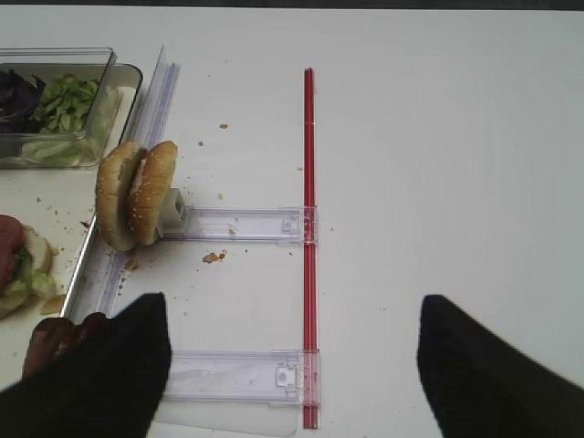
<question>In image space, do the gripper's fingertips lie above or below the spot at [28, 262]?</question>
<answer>below</answer>
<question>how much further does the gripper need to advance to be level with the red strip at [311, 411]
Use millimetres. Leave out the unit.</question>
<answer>137</answer>
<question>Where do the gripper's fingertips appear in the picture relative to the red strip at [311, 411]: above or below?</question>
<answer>above</answer>
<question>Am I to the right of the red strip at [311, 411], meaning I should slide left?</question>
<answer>no</answer>
